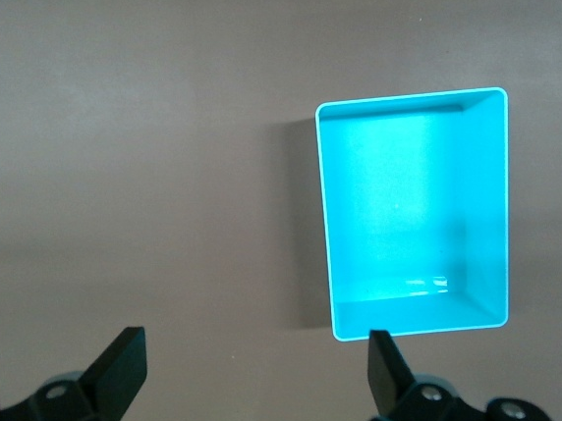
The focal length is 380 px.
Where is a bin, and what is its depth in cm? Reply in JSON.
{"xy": [412, 209], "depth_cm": 59.6}
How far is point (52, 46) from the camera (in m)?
0.56
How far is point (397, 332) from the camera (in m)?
0.52
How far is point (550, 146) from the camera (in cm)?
58.4
